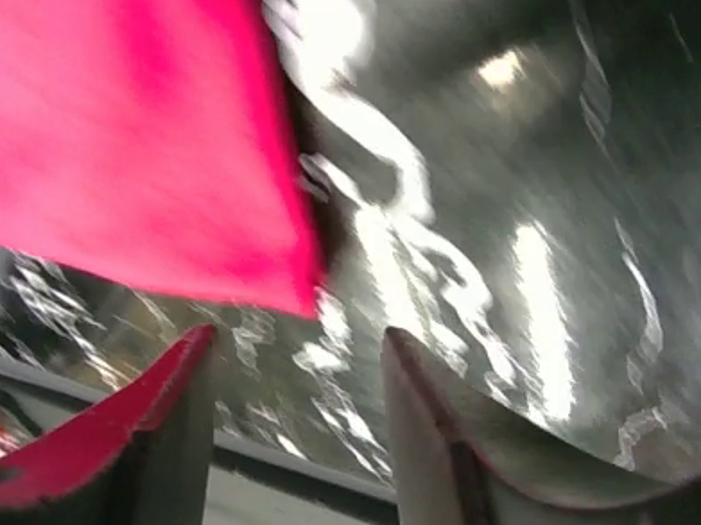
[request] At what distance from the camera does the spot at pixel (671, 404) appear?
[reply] ~18 centimetres
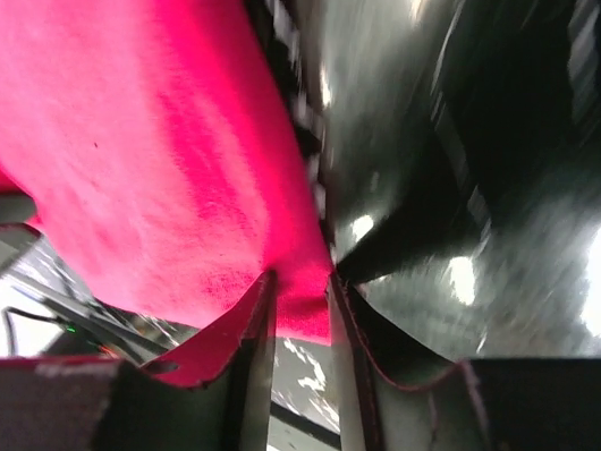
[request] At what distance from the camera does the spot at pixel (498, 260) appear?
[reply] ~10 centimetres
